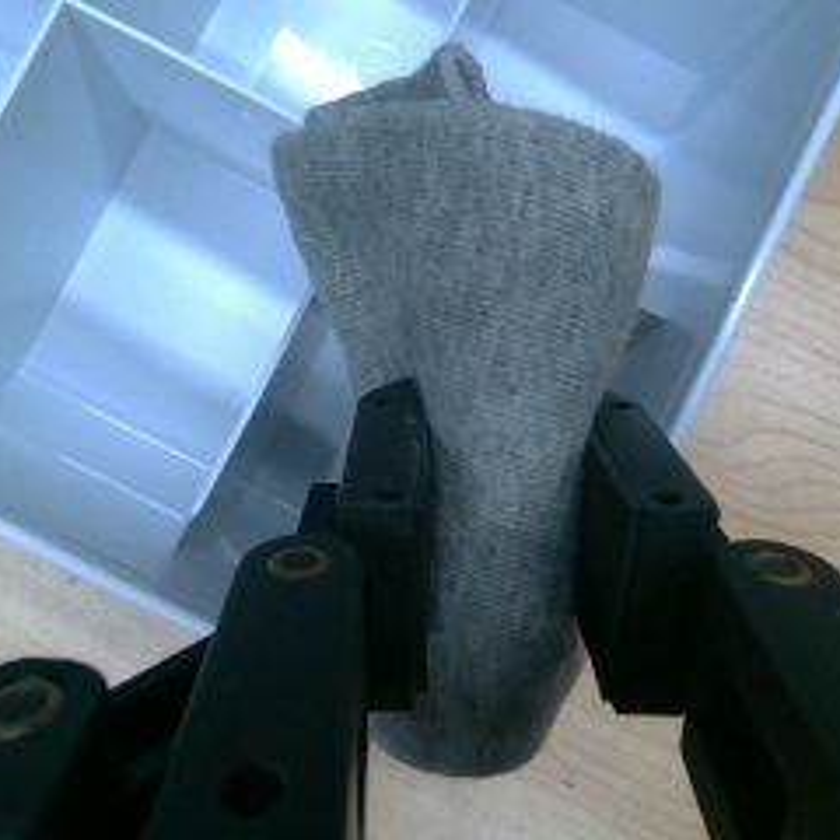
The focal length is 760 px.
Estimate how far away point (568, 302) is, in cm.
8.3
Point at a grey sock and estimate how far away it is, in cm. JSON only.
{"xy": [474, 208], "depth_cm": 8.0}
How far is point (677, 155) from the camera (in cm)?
18.8
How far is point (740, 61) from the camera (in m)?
0.176
